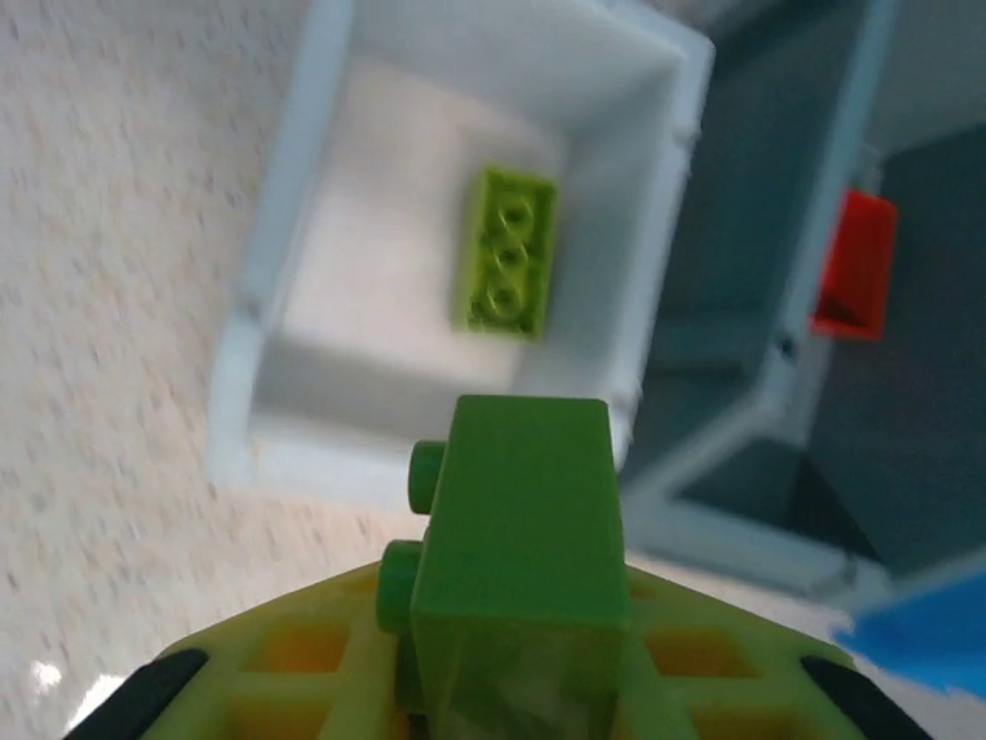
- Tell me the width of the lime green brick at pixel (509,255) in the real world.
- 3.4 cm
- What is the longest measurement of the lime green brick at pixel (509,255)?
- 6.1 cm
- Distance between the white bin at pixel (344,363) and the lime green brick at pixel (509,255) please
- 7.7 cm
